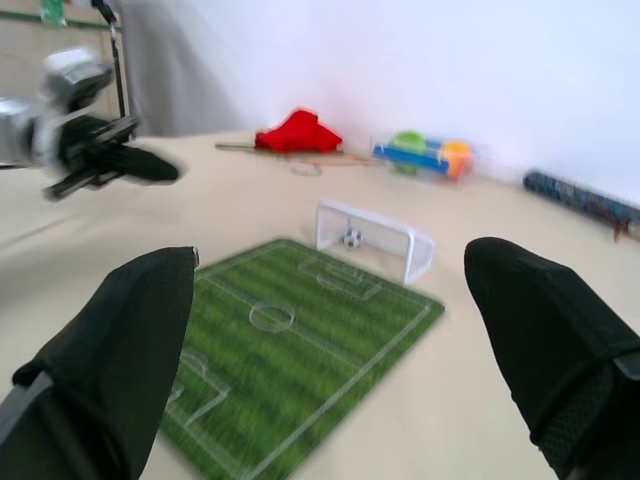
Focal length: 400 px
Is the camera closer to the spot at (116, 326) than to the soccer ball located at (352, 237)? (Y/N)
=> Y
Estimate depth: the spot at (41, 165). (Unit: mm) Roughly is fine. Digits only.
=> 363
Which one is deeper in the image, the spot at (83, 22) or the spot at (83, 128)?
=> spot at (83, 22)
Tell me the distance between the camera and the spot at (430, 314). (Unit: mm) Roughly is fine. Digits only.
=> 316
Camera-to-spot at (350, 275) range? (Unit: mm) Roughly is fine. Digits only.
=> 370
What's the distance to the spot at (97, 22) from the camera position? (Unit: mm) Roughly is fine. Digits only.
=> 1101
